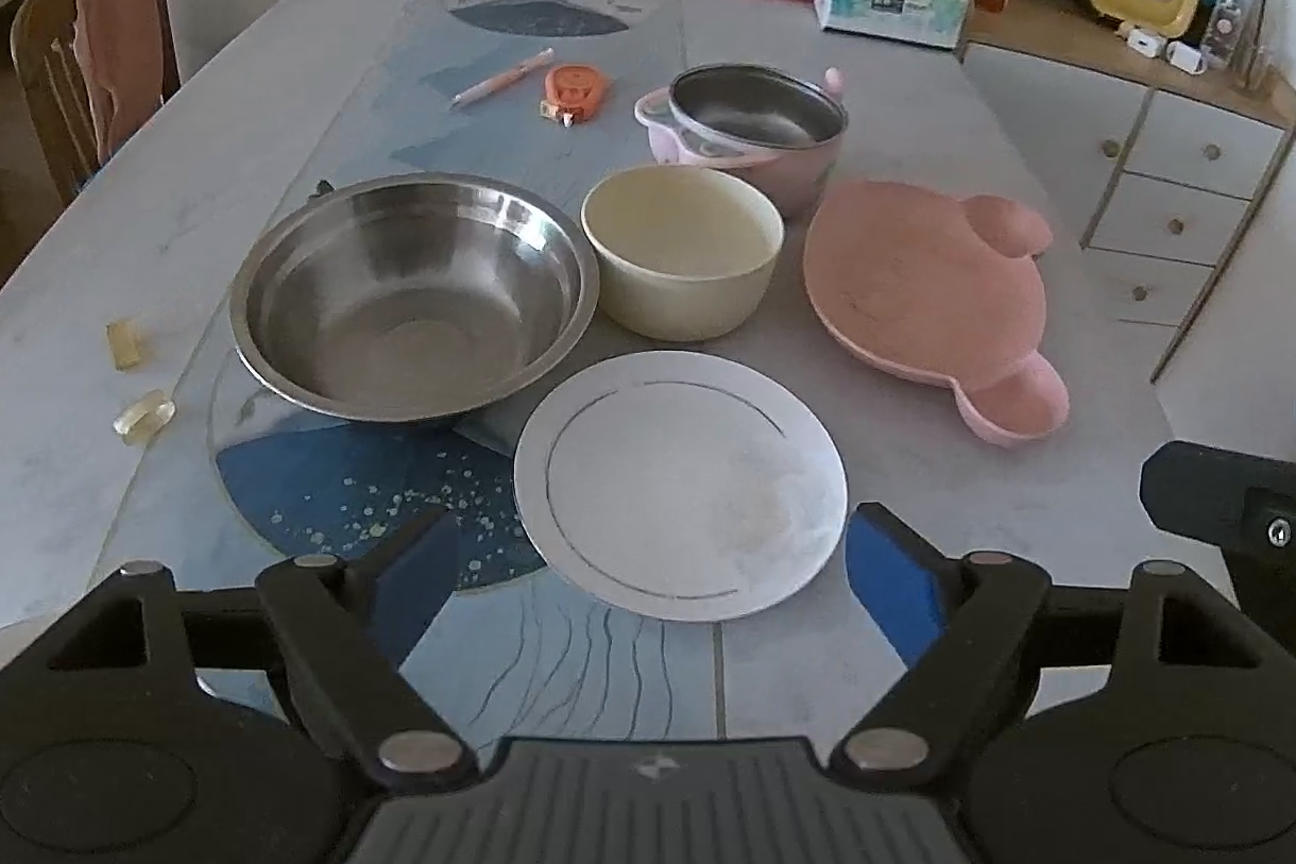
- Based on this photo, what's the distance between the pink plate at pixel (925,283) and the steel bowl at pixel (406,297), in inches? Return JSON.
- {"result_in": 13.3}
- Checking: how far is the smaller white plate at pixel (683,489) from my camera right now, in inches? Return JSON.
- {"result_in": 15.1}
- need width of the smaller white plate at pixel (683,489)
[inches] Return JSON.
- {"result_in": 6.3}
- Give the depth of the steel bowl at pixel (406,297) relative to the camera. [inches] Return JSON.
- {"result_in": 18.3}
